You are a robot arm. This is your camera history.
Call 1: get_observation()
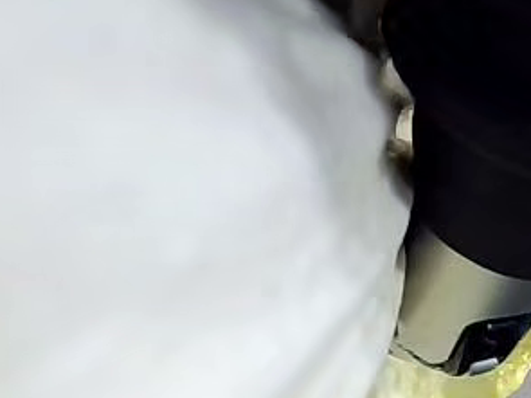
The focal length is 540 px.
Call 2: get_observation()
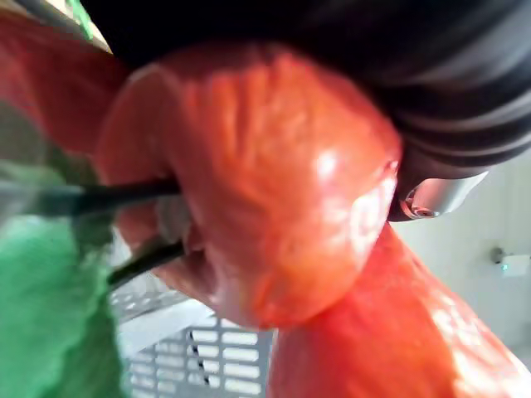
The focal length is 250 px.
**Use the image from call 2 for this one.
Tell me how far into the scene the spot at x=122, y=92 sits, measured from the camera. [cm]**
6.1 cm

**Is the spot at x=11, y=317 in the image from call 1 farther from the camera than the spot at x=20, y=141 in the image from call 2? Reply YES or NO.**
NO

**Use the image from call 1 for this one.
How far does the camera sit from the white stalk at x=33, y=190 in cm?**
4.0 cm

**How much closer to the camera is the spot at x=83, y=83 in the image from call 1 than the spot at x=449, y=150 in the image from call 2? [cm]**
2.1 cm

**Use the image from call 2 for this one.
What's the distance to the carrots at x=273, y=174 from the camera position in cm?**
4.9 cm

